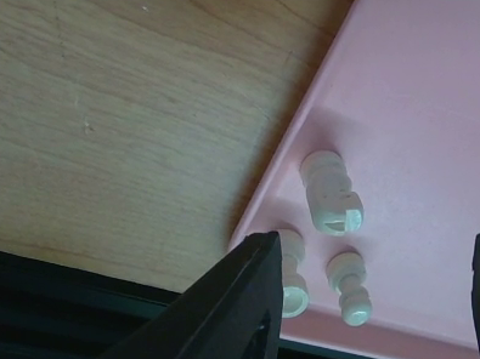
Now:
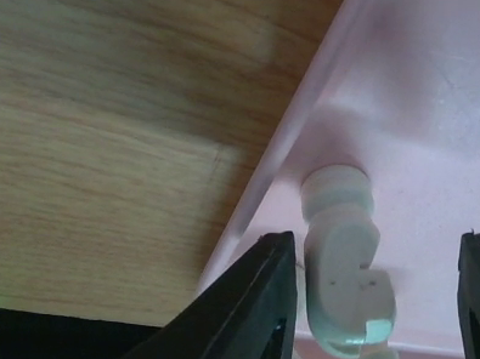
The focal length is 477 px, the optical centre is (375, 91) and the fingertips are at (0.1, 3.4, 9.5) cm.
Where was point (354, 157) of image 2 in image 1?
[336, 146]
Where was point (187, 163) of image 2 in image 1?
[234, 148]
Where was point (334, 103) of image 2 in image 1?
[326, 107]
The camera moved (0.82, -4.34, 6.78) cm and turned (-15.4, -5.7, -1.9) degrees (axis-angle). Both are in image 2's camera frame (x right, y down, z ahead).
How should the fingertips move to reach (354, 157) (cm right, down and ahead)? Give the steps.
Match in image 1: (336, 146)
Lens distortion: small
Corrected for the turn = (336, 146) rotated by (15.4, 5.7, 1.9) degrees = (384, 16)
Disparity in y = 16 - 157 = -141 px
Pixels from centre = 16 - 91 = -75 px
Depth = (focal length × move down - pixels from centre × move ahead) / disparity = (477 × (-4.34) - (-75) × 6.78) / (-141) = (-2070.18 - (-508.5)) / (-141) = -1561.68 / (-141) = 11.1 cm
Right of the camera = (x - centre x) × depth / focal length = (354 - 375) × 11.1 / 477 = -0.5 cm
Down from the camera = (y - centre y) × depth / focal length = (157 - 91) × 11.1 / 477 = 1.5 cm
From the fingertips = (right, down, depth) - fingertips = (-0.5, 1.5, 11.1) - (0.1, 3.4, 9.5) = (-0.6, -1.9, 1.6) cm
Between the fingers? no
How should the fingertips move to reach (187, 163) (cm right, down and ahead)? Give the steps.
Match in image 1: (234, 148)
Lens distortion: small
Corrected for the turn = (234, 148) rotated by (15.4, 5.7, 1.9) degrees = (284, 15)
Disparity in y = 15 - 163 = -148 px
Pixels from centre = 15 - 91 = -76 px
Depth = (focal length × move down - pixels from centre × move ahead) / disparity = (477 × (-4.34) - (-76) × 6.78) / (-148) = (-2070.18 - (-515.28)) / (-148) = -1554.9 / (-148) = 10.5 cm
Right of the camera = (x - centre x) × depth / focal length = (187 - 375) × 10.5 / 477 = -4.1 cm
Down from the camera = (y - centre y) × depth / focal length = (163 - 91) × 10.5 / 477 = 1.6 cm
From the fingertips = (right, down, depth) - fingertips = (-4.1, 1.6, 10.5) - (0.1, 3.4, 9.5) = (-4.2, -1.8, 1.0) cm
Between the fingers? no
